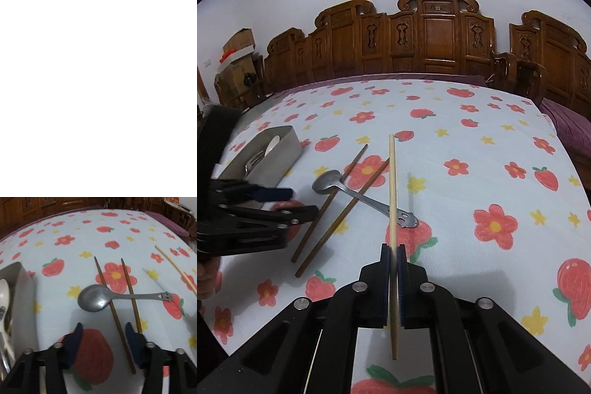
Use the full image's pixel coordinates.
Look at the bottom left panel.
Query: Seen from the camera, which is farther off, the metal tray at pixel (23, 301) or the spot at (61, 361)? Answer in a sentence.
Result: Of the metal tray at pixel (23, 301) and the spot at (61, 361), the one with the larger depth is the metal tray at pixel (23, 301).
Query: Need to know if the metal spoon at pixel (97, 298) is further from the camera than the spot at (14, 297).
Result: yes
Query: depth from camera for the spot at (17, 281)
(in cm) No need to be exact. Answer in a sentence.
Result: The camera sees the spot at (17, 281) at a depth of 11 centimeters.
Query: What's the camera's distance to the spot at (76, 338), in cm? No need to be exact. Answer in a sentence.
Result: In camera coordinates, the spot at (76, 338) has a depth of 9 centimeters.
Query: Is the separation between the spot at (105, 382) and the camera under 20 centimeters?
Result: yes
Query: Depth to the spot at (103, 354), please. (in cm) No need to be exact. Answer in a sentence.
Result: The distance between the lens and the spot at (103, 354) is 12 centimeters.
